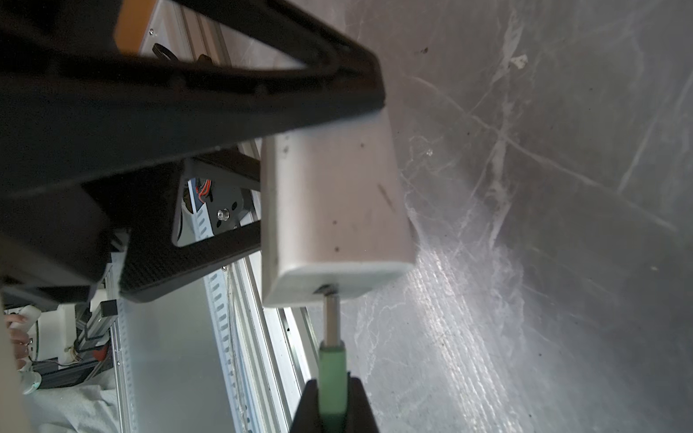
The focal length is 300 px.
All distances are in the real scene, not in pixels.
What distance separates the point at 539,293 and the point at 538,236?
0.080ft

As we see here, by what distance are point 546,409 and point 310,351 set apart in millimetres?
156

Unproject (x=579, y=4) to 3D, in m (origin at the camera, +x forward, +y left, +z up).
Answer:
(0.137, -0.102, 0.087)

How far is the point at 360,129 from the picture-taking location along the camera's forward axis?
0.243 feet

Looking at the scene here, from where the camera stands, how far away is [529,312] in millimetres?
144

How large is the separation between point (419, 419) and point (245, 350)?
18.4 cm

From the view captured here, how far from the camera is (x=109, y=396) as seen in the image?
0.705m

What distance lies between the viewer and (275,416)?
0.259 metres

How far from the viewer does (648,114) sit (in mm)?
123

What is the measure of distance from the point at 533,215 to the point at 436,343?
8.2cm

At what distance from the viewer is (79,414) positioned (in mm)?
681

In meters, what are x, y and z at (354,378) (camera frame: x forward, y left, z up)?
(0.090, -0.002, -0.046)

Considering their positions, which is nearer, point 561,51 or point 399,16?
point 561,51

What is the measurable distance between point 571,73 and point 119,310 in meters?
0.734

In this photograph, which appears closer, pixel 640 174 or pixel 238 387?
pixel 640 174

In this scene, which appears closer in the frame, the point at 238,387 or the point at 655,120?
the point at 655,120

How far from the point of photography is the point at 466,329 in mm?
161

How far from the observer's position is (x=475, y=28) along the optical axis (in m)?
0.165

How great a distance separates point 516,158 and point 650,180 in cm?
4.7

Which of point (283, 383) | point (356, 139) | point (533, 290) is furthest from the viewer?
point (283, 383)

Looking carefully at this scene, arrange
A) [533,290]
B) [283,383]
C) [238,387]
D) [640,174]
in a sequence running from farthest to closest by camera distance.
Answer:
[238,387] → [283,383] → [533,290] → [640,174]

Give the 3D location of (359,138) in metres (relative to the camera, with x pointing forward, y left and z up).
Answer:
(0.073, -0.003, 0.017)

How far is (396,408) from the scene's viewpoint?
0.609 ft
